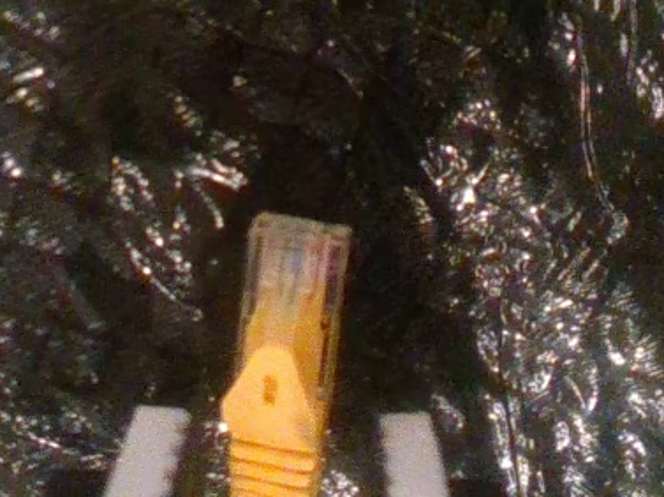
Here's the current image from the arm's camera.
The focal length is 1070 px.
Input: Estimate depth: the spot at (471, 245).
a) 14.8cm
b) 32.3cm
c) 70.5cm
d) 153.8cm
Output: a) 14.8cm
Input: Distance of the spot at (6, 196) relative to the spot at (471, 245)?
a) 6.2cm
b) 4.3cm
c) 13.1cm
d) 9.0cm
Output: a) 6.2cm
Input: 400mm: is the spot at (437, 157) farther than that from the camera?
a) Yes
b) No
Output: b) No
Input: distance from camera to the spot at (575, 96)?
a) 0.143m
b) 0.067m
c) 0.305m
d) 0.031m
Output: a) 0.143m
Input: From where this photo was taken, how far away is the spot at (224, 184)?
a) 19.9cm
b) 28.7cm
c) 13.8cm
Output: c) 13.8cm
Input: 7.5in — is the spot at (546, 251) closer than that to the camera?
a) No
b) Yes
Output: b) Yes
